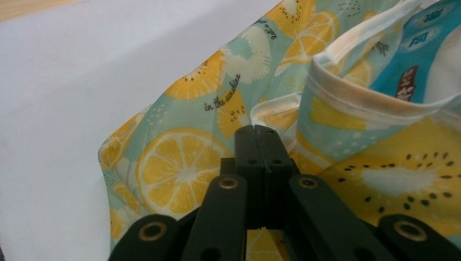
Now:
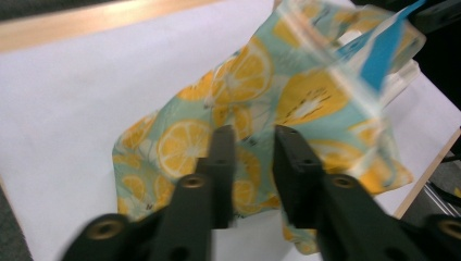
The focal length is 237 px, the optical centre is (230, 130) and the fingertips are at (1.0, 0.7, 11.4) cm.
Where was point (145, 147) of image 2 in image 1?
[123, 168]
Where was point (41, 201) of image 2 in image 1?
[22, 214]
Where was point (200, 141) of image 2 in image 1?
[199, 160]
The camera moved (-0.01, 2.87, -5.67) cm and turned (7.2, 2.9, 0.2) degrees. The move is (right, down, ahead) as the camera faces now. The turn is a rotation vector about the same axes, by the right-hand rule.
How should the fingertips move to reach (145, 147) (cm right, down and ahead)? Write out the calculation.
Same point in image 1: (123, 168)
Lens distortion: small
Corrected for the turn = (123, 168) rotated by (-7.2, -2.9, -0.2) degrees = (105, 201)
Shift in y = 201 − 147 = 54 px
Pixels from centre = 201 − 130 = 71 px
Depth = (focal length × move down − pixels from centre × move ahead) ÷ shift = (237 × 2.87 − 71 × (-5.67)) ÷ 54 = (680.19 − (-402.57)) ÷ 54 = 1082.76 ÷ 54 = 20.1 cm
Right of the camera = (x − centre x) × depth ÷ focal length = (145 − 230) × 20.1 ÷ 237 = -7.2 cm
Down from the camera = (y − centre y) × depth ÷ focal length = (147 − 130) × 20.1 ÷ 237 = 1.4 cm
Offset = (right, down, depth) − fingertips = (-7.2, 1.4, 20.1) − (1.0, 0.7, 11.4) = (-8.2, 0.7, 8.7) cm
If I closed now, would that point be between the fingertips? no
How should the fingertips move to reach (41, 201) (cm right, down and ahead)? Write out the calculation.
Same point in image 1: (22, 214)
Lens distortion: small
Corrected for the turn = (22, 214) rotated by (-7.2, -2.9, -0.2) degrees = (-13, 255)
Shift in x = -13 − 41 = -54 px
Pixels from centre = -13 − 230 = -243 px
Depth = (focal length × move right − pixels from centre × move ahead) ÷ shift = (237 × (-0.01) − (-243) × (-5.67)) ÷ (-54) = (-2.37 − 1377.81) ÷ (-54) = -1380.18 ÷ (-54) = 25.6 cm
Right of the camera ≈ -20.7 cm
Down from the camera ≈ 7.8 cm
Offset = (right, down, depth) − fingertips = (-20.7, 7.8, 25.6) − (1.0, 0.7, 11.4) = (-21.7, 7.1, 14.2) cm
If I closed now, would that point be between the fingertips? no
